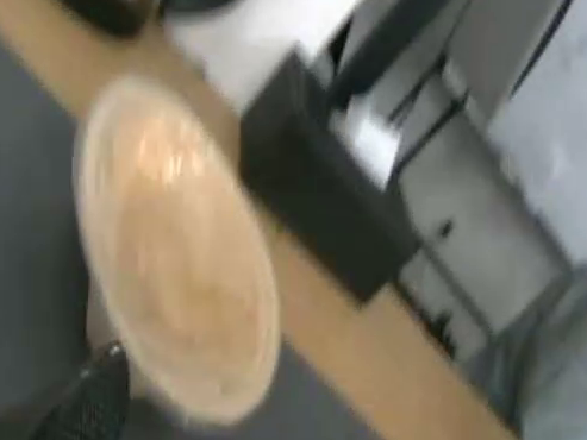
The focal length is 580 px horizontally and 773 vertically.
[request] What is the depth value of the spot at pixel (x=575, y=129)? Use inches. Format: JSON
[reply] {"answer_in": 104.2}
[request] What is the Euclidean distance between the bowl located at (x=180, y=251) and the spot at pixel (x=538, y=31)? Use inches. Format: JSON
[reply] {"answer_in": 54.7}
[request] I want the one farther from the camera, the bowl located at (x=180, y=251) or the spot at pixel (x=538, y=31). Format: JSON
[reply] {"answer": "spot at pixel (x=538, y=31)"}
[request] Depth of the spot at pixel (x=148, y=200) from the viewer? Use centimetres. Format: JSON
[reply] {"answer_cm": 40.1}
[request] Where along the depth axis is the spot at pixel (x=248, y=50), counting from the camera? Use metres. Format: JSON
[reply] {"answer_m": 0.668}
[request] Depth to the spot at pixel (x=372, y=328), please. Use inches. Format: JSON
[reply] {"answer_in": 25.9}
